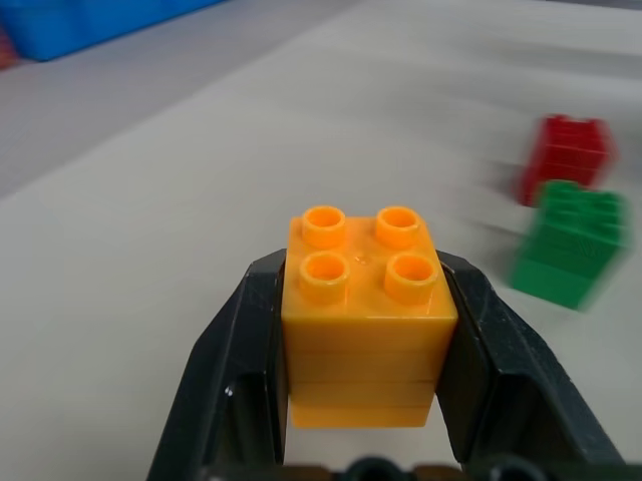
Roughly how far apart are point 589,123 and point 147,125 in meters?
0.26

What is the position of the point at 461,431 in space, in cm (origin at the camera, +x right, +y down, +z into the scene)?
(2.5, 3.3, 6.8)

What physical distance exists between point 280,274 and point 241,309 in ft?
0.04

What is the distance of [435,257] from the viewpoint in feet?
0.26

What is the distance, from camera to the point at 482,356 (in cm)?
6.2

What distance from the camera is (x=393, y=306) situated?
0.232 feet

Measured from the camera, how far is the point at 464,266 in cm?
8.1

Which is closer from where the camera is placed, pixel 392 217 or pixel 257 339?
pixel 257 339

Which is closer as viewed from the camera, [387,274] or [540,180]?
[387,274]

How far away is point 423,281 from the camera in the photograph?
2.71 inches

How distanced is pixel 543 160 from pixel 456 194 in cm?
4.4

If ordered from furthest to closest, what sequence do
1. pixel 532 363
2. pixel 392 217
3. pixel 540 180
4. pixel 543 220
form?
pixel 540 180 > pixel 543 220 > pixel 392 217 > pixel 532 363

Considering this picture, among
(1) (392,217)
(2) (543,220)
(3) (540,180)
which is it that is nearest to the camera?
(1) (392,217)

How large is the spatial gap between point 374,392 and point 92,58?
41.3 centimetres

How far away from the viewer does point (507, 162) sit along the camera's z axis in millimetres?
235

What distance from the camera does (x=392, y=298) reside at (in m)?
0.07

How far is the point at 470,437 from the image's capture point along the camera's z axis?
0.07 meters

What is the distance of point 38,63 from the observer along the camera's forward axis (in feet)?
1.16

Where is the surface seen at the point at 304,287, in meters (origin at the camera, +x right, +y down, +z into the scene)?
(-0.003, 0.008, 0.071)

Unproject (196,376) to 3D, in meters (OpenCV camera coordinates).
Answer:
(-0.019, 0.021, 0.061)

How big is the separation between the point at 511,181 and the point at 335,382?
18.6 centimetres

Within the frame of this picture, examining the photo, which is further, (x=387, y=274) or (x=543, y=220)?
(x=543, y=220)
